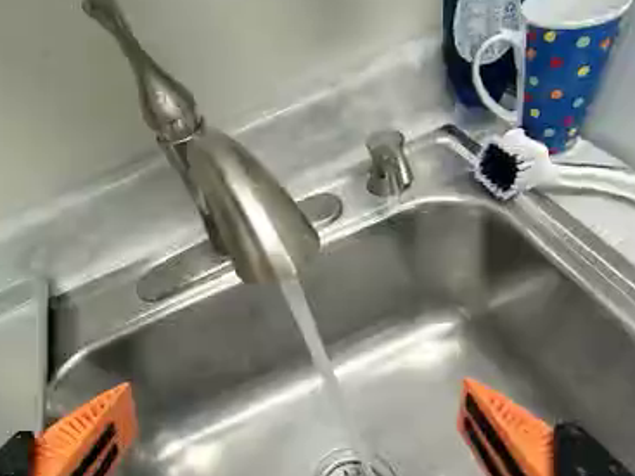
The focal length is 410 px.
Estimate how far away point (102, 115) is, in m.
0.436
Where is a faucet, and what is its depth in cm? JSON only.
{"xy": [255, 225], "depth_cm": 22.4}
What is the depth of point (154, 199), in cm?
49.9
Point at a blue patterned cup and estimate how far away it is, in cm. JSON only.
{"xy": [563, 52], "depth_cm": 36.4}
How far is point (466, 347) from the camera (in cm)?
55.2
